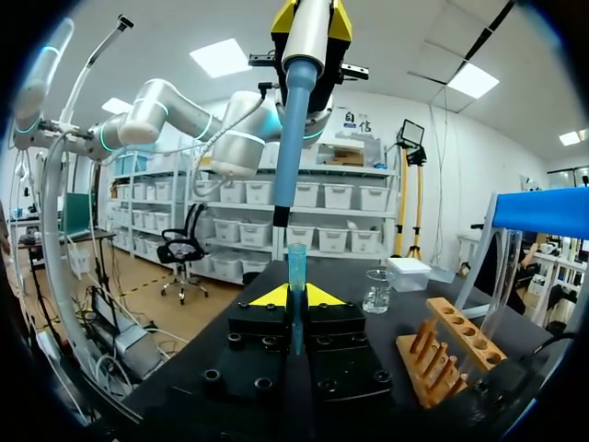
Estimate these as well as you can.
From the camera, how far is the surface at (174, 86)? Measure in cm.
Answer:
It's 197.9 cm away.
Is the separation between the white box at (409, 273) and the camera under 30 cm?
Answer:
No
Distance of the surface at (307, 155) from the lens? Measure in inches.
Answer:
Around 73.0 in.
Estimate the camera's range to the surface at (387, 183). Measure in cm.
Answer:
The camera is 209.8 cm from the surface at (387, 183).
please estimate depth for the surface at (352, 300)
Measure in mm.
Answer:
419 mm or so.
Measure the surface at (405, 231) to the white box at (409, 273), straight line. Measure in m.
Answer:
Roughly 2.003 m in a straight line.
